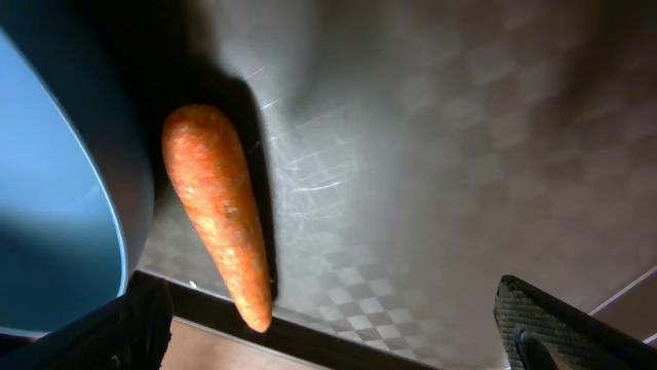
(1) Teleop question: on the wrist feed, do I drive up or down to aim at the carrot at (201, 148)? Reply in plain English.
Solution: Per the wrist feed, pointing the jaws at the carrot needs a move up.
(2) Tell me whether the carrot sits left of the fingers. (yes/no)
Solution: yes
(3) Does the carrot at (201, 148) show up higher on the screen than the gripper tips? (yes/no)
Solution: Yes.
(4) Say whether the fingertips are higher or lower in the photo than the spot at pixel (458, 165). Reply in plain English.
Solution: The fingertips are lower in the photo.
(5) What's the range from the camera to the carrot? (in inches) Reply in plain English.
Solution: The z-distance from the camera to the carrot is 4.5 in.
